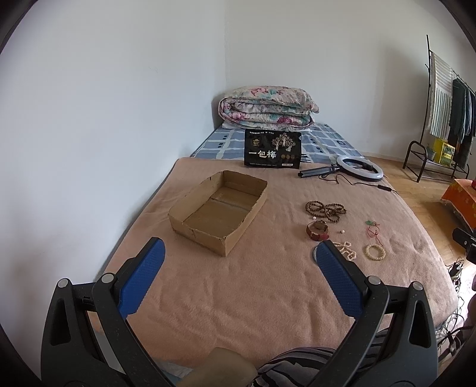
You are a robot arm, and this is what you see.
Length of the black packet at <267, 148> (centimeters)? 23.6
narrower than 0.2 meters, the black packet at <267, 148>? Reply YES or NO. YES.
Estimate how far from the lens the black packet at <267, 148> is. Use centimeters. 72.2
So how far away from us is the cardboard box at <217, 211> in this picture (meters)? 0.513
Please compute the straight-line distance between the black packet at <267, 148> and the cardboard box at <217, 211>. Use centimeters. 35.3
